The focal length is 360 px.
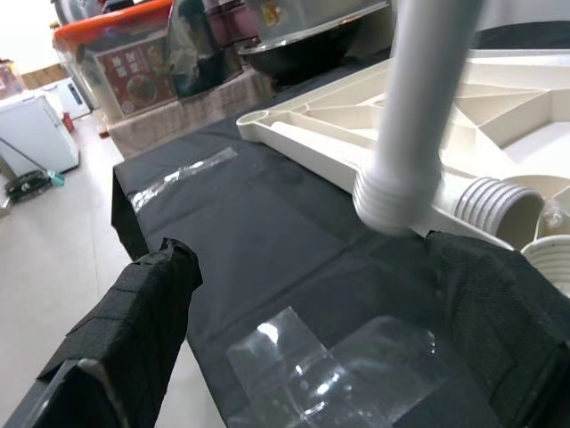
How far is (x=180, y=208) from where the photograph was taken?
45.7cm

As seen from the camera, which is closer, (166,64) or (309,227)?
(309,227)

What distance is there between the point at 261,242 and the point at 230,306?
7.8 cm

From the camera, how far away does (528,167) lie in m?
0.33

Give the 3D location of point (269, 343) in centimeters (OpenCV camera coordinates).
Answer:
(-1.4, 8.7, 24.4)

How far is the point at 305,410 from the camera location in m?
0.20

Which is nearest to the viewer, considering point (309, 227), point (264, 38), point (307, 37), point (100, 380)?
point (100, 380)

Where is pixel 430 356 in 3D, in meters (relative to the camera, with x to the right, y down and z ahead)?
(0.079, 0.080, 0.205)

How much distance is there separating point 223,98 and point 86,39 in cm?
42.1

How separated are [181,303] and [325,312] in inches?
6.91

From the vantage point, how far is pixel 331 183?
40.3 cm

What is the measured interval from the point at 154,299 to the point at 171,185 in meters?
0.48

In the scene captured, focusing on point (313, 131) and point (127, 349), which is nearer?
point (127, 349)

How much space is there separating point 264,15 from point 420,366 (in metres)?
1.06

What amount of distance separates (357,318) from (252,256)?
124 millimetres

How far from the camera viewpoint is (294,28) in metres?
0.96

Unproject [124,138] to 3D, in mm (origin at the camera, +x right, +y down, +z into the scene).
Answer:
(-516, -234, 1123)

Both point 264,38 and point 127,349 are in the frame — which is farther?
point 264,38

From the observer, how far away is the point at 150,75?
113.0 centimetres

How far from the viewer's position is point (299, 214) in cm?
36.7

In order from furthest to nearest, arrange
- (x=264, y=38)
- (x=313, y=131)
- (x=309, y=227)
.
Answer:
(x=264, y=38) → (x=313, y=131) → (x=309, y=227)

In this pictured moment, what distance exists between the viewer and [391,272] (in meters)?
0.27

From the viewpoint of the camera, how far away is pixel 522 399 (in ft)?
0.22
